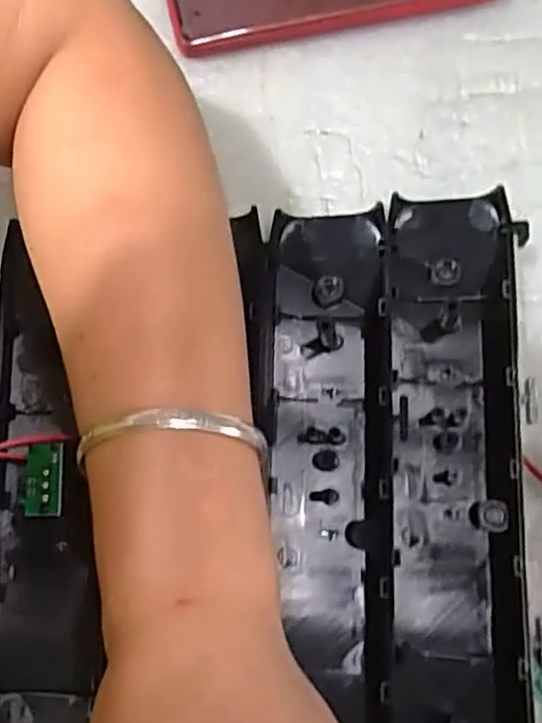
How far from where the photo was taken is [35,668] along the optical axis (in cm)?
25.7

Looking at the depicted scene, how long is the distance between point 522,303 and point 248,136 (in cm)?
14.8

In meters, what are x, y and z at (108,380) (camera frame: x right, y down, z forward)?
(-0.047, 0.006, 0.188)

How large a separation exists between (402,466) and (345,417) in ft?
0.10

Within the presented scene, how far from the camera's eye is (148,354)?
18.7cm

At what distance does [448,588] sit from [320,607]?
0.05 meters

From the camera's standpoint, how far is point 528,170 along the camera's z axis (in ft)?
1.09

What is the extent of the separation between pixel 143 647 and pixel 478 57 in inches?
12.25

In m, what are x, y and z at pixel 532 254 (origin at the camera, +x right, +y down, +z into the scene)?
(0.116, -0.048, 0.322)

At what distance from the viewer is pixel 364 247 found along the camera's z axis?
0.980ft

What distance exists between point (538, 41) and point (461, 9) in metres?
0.04

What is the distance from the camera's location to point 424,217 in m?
0.31

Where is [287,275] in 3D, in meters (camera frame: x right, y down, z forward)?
(0.005, -0.037, 0.298)

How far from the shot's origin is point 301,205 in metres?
0.32

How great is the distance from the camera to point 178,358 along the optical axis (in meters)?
0.19

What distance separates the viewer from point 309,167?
0.32m

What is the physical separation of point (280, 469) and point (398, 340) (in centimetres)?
7.5

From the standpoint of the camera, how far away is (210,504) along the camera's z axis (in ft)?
0.60
